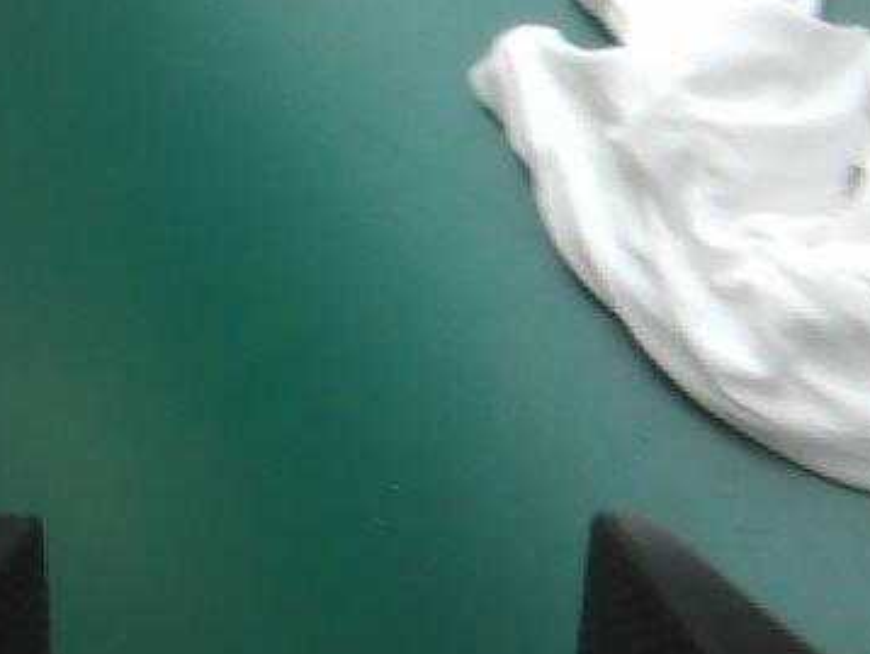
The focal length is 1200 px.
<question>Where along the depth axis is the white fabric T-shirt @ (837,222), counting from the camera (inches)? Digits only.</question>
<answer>16.1</answer>
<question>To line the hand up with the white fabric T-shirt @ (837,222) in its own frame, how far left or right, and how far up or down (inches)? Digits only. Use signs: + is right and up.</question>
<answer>7.0, -2.1</answer>
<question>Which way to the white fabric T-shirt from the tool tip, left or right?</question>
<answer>right</answer>
